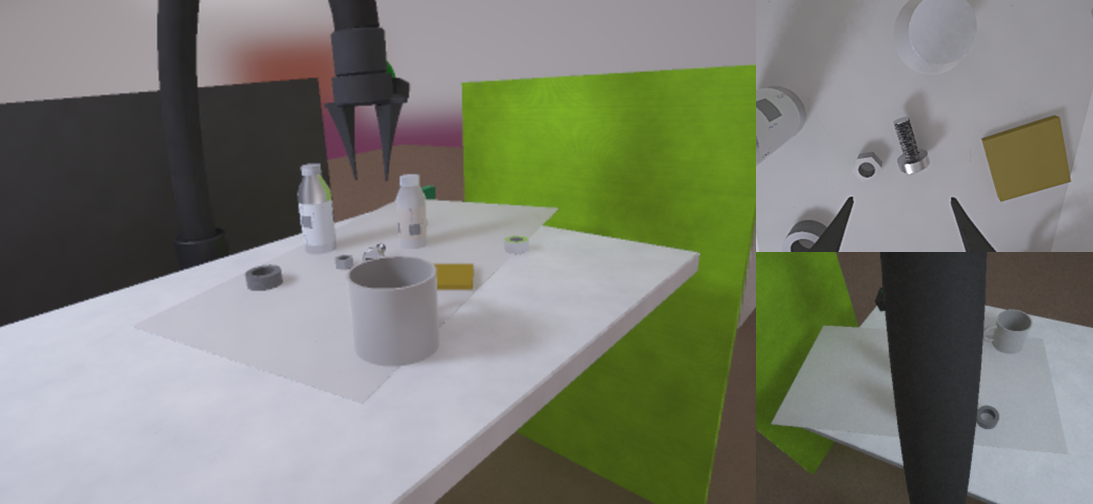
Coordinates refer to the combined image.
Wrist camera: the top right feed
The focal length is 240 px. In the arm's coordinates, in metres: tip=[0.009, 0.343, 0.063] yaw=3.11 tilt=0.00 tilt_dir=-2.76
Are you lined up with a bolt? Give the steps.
Bolt: pixel (910, 148)
Going straight down, the gripper lands at: (901, 134)
Error right in the image ≈ 0.008 m
Error up in the image ≈ -0.014 m
Image right, in the arm's axes = (cos(yaw), sin(yaw)) = (cos(3.11), sin(3.11)) = (-1.000, 0.032)
Image up, in the arm's axes = (-sin(yaw), cos(yaw)) = (-0.032, -1.000)
Move = error right × image right + error up × image up = 0.008 × (-1.000, 0.032) + (-0.014) × (-0.032, -1.000) = (-0.008, 0.014) m
Target = tip + move = (0.009, 0.343) + (-0.008, 0.014) = (0.001, 0.357) m
Length of the move = √((-0.008)² + 0.014²) = 0.016 m
Lined up (within 0.02 m)? 0.016 < 0.02, so yes
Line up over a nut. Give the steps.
Nut: pixel (864, 173)
Going straight down, the gripper lands at: (901, 134)
Error right in the image ≈ -0.038 m
Error up in the image ≈ -0.046 m
Image right, in the arm's axes = (cos(yaw), sin(yaw)) = (cos(3.11), sin(3.11)) = (-1.000, 0.032)
Image up, in the arm's axes = (-sin(yaw), cos(yaw)) = (-0.032, -1.000)
Move = error right × image right + error up × image up = -0.038 × (-1.000, 0.032) + (-0.046) × (-0.032, -1.000) = (0.039, 0.045) m
Target = tip + move = (0.009, 0.343) + (0.039, 0.045) = (0.048, 0.388) m
Length of the move = √(0.039² + 0.045²) = 0.060 m
Already lined up (within 0.02 m)? 0.060 ≥ 0.02, so no
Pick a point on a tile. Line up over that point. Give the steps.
Tile: pixel (1027, 158)
Going straight down, the gripper lands at: (901, 134)
Error right in the image ≈ 0.123 m
Error up in the image ≈ -0.030 m
Image right, in the arm's axes = (cos(yaw), sin(yaw)) = (cos(3.11), sin(3.11)) = (-1.000, 0.032)
Image up, in the arm's axes = (-sin(yaw), cos(yaw)) = (-0.032, -1.000)
Move = error right × image right + error up × image up = 0.123 × (-1.000, 0.032) + (-0.030) × (-0.032, -1.000) = (-0.122, 0.034) m
Target = tip + move = (0.009, 0.343) + (-0.122, 0.034) = (-0.113, 0.377) m
Length of the move = √((-0.122)² + 0.034²) = 0.127 m
Already lined up (within 0.02 m)? 0.127 ≥ 0.02, so no
